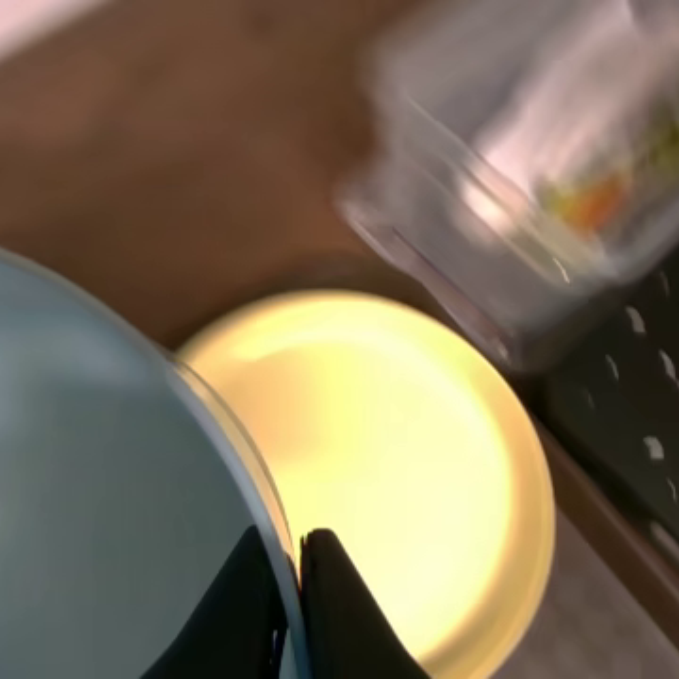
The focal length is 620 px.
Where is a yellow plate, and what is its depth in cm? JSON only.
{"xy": [376, 408], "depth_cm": 29.9}
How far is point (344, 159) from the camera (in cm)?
35.8
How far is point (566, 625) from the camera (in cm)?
26.4
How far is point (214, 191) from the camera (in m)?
0.352
